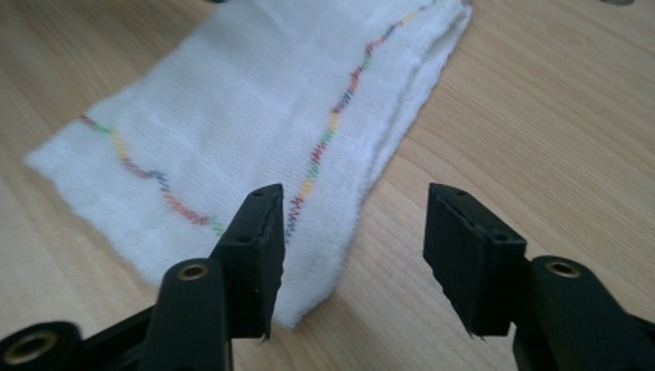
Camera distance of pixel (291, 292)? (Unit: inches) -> 5.6 in
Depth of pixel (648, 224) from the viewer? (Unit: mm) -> 177 mm
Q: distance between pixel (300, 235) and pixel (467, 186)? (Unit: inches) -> 3.6 in
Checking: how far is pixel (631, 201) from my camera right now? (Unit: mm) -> 184 mm
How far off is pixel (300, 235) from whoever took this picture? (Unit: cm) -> 15.5 cm
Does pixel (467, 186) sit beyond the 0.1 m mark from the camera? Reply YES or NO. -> YES
